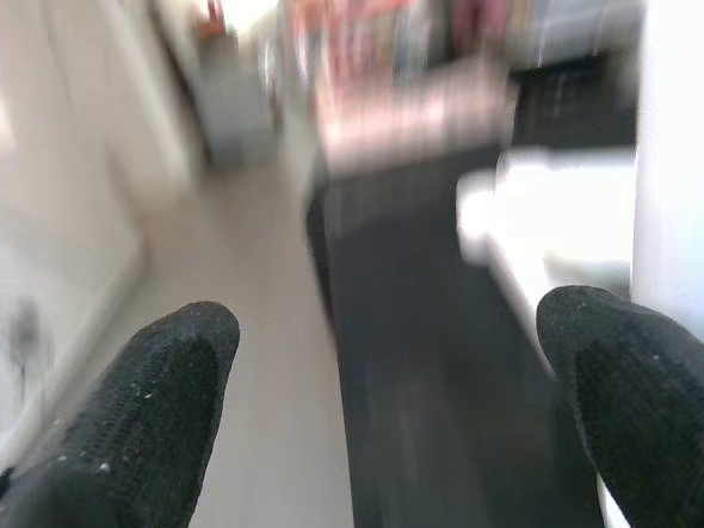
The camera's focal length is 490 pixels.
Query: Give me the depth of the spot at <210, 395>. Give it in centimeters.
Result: Roughly 8.4 cm.
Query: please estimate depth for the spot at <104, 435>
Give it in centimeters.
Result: Roughly 6.1 cm.
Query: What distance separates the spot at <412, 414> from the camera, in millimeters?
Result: Roughly 379 mm.
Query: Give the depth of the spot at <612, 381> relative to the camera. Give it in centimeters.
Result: Roughly 7.5 cm.
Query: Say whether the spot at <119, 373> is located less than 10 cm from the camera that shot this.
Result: Yes.
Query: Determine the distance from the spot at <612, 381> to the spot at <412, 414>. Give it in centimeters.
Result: Roughly 32.0 cm.
